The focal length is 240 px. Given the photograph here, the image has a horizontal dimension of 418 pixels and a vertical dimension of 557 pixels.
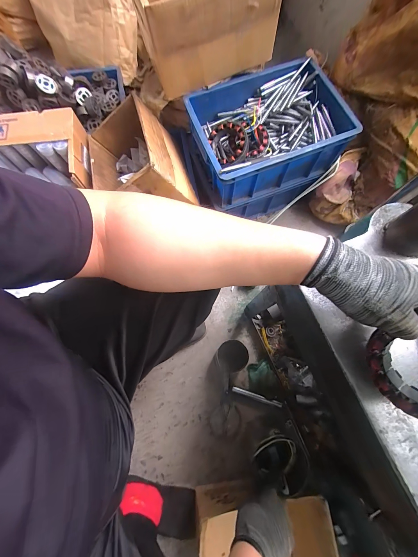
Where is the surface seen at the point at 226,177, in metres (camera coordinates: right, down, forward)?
(0.044, -0.252, 0.600)

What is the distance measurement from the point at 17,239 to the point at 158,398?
26.11 inches

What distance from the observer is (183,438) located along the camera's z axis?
2.309 ft

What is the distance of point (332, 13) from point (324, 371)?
1.442 m

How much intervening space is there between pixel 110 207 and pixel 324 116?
29.67 inches

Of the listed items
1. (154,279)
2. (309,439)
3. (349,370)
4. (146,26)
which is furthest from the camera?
(309,439)

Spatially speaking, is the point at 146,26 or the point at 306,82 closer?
the point at 146,26

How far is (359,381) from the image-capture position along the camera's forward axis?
12.70 inches

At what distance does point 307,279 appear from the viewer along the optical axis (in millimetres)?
249

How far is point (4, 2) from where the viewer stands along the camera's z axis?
0.910 metres

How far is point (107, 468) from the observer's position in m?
0.319

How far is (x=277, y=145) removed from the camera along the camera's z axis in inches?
29.21

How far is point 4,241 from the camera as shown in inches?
7.63

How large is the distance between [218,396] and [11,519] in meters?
0.592

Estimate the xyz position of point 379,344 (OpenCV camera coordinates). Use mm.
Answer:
(210, 82, 298)

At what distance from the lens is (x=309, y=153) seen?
0.639m

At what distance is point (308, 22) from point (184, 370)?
1621mm

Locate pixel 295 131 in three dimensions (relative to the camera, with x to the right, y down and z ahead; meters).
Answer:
(0.251, -0.428, 0.700)

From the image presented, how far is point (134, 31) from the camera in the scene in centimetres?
86.8

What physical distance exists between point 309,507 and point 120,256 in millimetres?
723

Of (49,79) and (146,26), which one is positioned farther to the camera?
(49,79)

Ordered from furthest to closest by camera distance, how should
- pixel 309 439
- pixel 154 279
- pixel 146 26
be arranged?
pixel 309 439
pixel 146 26
pixel 154 279

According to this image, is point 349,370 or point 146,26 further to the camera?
point 146,26
